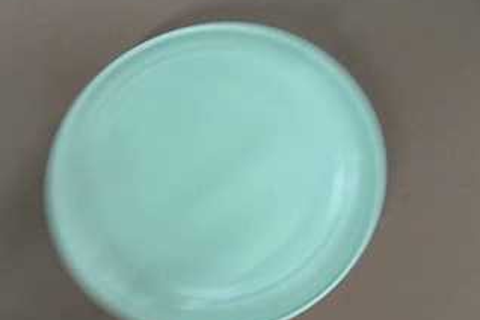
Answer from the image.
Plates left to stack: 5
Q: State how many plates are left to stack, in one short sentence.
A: There are 5 plates left to stack.
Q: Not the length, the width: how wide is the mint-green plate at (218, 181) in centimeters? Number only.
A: 20.5
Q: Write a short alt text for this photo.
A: Pale green plate on a brown surface
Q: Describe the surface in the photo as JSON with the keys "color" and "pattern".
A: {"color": "brown", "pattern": "plain"}
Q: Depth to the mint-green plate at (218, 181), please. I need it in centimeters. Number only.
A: 36.5
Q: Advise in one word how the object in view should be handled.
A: Gently
